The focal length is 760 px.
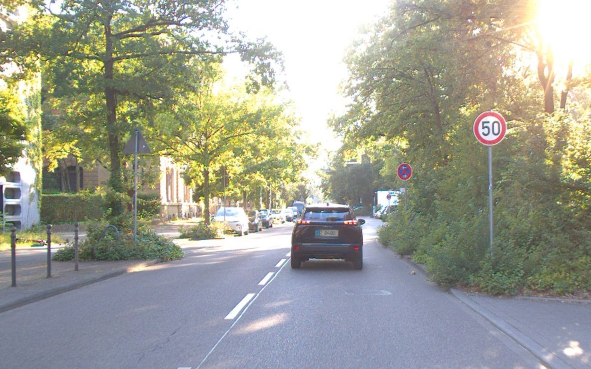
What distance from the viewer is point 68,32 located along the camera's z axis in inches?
918

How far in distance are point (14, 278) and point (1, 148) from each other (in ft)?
41.6

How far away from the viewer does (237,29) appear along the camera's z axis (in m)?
22.2

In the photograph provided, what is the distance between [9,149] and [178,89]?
243 inches

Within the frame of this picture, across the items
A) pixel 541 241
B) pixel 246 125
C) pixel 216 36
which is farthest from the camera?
pixel 246 125

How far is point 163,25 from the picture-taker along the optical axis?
23.7 m

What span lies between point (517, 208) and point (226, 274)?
22.6 feet

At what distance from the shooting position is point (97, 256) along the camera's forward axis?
2107cm

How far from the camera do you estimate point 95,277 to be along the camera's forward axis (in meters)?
16.1

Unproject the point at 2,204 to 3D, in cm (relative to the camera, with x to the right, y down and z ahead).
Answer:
(-1345, 88, 3610)

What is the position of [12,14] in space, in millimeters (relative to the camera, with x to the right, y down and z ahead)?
(-7680, -4396, 21445)

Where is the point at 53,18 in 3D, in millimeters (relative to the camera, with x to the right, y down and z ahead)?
(-7617, -4993, 24801)

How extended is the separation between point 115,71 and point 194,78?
8.48 feet

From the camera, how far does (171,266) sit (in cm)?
1971

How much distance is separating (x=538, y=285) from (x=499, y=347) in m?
4.51

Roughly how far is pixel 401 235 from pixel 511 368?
58.8 ft

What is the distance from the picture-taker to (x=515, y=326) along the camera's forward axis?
9.21m

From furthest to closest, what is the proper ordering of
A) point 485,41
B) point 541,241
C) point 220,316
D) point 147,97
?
point 147,97
point 485,41
point 541,241
point 220,316

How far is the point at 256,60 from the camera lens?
77.5 feet

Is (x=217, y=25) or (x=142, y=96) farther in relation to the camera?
(x=142, y=96)

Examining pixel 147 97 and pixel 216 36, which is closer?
pixel 216 36

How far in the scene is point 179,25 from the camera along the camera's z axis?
2346cm

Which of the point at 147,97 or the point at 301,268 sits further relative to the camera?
the point at 147,97
